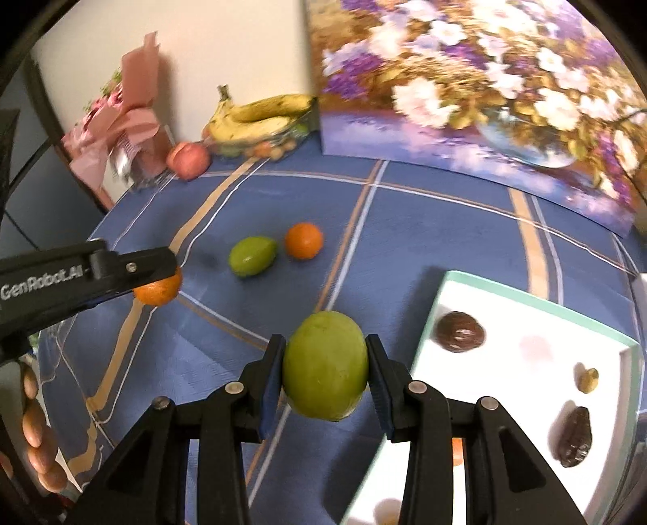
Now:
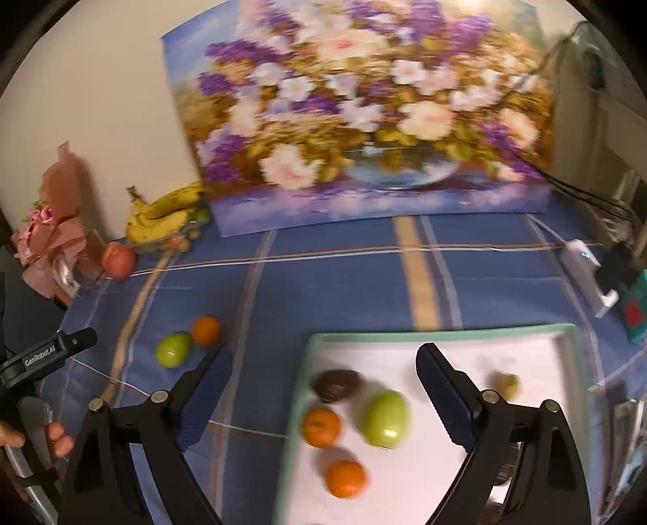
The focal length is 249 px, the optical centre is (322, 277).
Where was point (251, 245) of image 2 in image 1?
[360, 167]
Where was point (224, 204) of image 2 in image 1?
[338, 120]
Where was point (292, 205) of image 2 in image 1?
[414, 141]
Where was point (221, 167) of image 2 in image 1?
[346, 81]
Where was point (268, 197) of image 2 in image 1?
[391, 125]
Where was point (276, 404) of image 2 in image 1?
[381, 343]
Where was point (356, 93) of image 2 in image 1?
[503, 60]
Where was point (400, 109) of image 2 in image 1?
[539, 90]
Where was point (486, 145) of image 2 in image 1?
[598, 154]
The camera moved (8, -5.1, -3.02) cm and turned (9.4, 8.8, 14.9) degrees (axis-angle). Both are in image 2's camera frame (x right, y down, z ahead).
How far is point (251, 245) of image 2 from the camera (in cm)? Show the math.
In image 1: (360, 167)
Lens distortion: too large to triangulate
Estimated depth: about 37.8 cm
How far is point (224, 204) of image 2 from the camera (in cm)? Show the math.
In image 1: (338, 120)
Lens distortion: too large to triangulate
Estimated depth: about 37.1 cm
